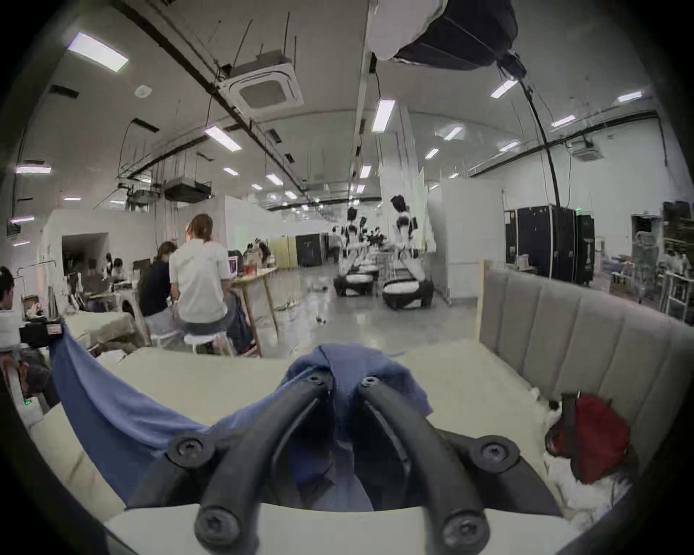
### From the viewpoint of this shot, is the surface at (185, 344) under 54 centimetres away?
nope

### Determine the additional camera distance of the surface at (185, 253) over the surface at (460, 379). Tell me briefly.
About 49 centimetres further away.

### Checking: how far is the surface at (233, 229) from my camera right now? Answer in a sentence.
It's about 598 centimetres away.

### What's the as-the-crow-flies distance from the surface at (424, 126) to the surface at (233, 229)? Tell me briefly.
Estimated: 702 centimetres.

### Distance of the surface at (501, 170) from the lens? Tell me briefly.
Depth: 527 centimetres.

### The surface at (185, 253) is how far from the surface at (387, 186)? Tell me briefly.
approx 530 centimetres

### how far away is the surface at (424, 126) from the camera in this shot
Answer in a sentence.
It's 506 centimetres away.

